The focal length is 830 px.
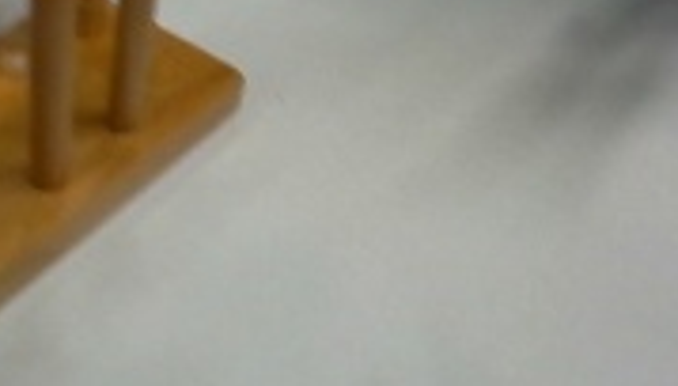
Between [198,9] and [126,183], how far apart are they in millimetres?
103

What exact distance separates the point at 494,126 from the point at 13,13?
0.524 feet

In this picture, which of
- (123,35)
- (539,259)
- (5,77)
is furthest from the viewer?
(539,259)

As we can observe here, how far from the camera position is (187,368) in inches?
7.53

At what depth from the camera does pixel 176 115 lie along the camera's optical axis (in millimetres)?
232

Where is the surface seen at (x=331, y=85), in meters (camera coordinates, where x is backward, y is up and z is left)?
(-0.284, 0.037, 0.004)

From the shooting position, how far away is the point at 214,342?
0.198 meters

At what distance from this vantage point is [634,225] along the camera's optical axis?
0.881 feet

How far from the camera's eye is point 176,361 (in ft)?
0.630

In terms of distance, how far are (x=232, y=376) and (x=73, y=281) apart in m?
0.047

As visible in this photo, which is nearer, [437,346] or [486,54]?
[437,346]

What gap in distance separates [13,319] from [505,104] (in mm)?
185

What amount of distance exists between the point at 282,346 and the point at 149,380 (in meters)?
0.034

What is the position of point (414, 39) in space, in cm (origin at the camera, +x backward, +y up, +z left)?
(-31.5, 5.7, -2.7)

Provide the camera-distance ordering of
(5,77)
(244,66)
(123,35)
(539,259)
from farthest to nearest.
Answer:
(244,66) → (539,259) → (5,77) → (123,35)

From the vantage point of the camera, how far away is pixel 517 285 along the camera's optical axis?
237 millimetres

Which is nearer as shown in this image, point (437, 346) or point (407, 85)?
point (437, 346)

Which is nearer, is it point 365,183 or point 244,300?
point 244,300

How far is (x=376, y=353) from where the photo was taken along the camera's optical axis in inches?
8.20

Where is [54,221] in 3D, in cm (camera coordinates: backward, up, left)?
(-19.5, -0.7, 7.0)

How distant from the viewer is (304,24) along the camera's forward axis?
307mm

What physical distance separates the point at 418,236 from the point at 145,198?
7.9 centimetres

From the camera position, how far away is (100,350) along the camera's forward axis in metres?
0.189
